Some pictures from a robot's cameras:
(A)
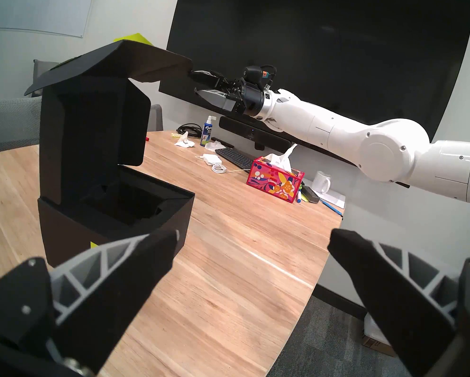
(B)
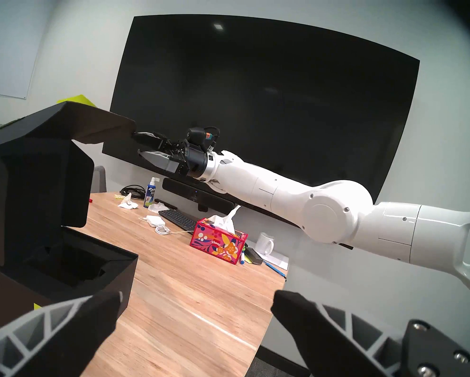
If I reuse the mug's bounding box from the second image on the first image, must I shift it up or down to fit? Up
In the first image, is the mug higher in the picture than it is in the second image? Yes
